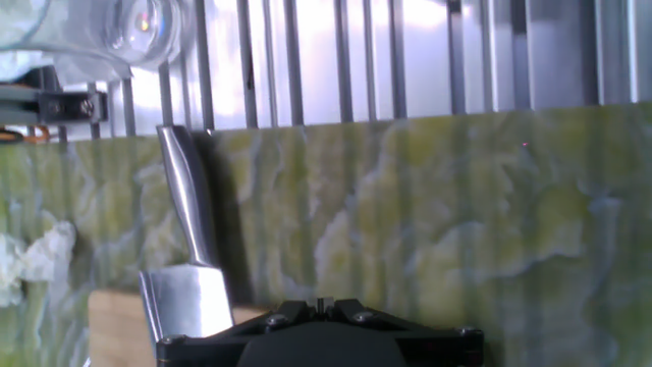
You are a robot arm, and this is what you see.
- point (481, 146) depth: 30.9 cm
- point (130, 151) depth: 40.6 cm
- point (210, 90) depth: 37.7 cm
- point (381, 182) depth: 33.3 cm
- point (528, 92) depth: 29.8 cm
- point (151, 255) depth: 40.6 cm
